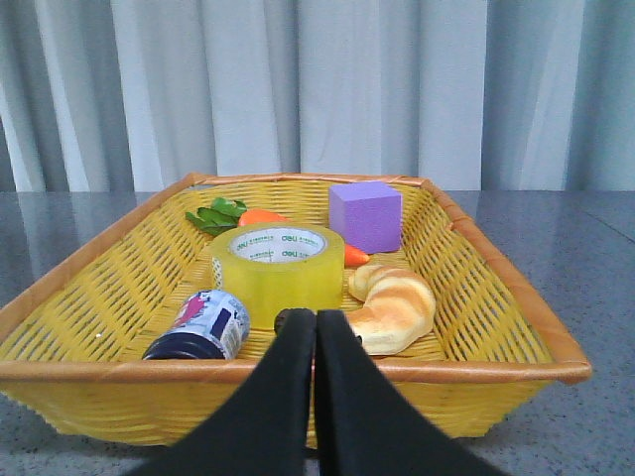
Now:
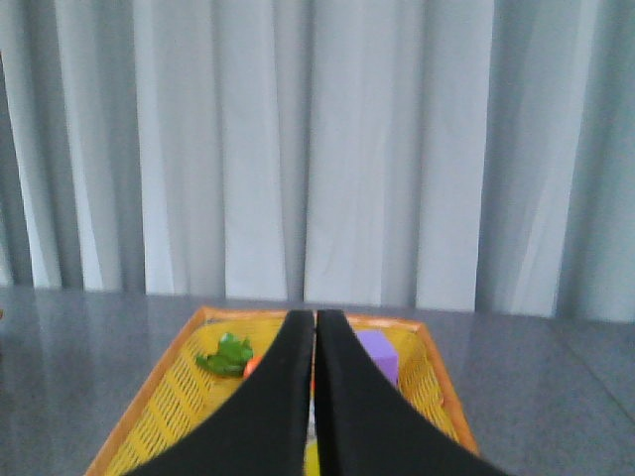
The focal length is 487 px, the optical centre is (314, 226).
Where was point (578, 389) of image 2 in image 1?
[596, 237]
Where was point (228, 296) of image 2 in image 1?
hidden
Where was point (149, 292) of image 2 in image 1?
[137, 189]
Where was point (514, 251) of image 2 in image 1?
[521, 120]
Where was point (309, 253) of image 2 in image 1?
[303, 137]
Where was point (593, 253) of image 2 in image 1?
[605, 117]
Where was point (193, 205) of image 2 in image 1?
[177, 94]
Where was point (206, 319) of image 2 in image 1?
[195, 183]
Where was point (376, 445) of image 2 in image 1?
on the gripper
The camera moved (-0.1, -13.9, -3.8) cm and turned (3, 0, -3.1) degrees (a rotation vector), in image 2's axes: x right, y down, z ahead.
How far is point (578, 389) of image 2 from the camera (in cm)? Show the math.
In image 1: (596, 237)
Lens distortion: small
With the camera's turn undone = (596, 237) rotated by (-3, 0, 3.1) degrees = (595, 278)
Disparity in y = 278 − 389 = -111 px
Pixels from centre = 278 − 226 = 52 px
Depth = (focal length × move down − pixels from centre × move ahead) ÷ disparity = (487 × (-13.9) − 52 × (-3.8)) ÷ (-111) = (-6769.3 − (-197.6)) ÷ (-111) = -6571.7 ÷ (-111) = 59.2 cm
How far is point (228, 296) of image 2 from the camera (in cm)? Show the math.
In image 1: hidden, so can't triangulate
Depth by eye ≈ 81.5 cm
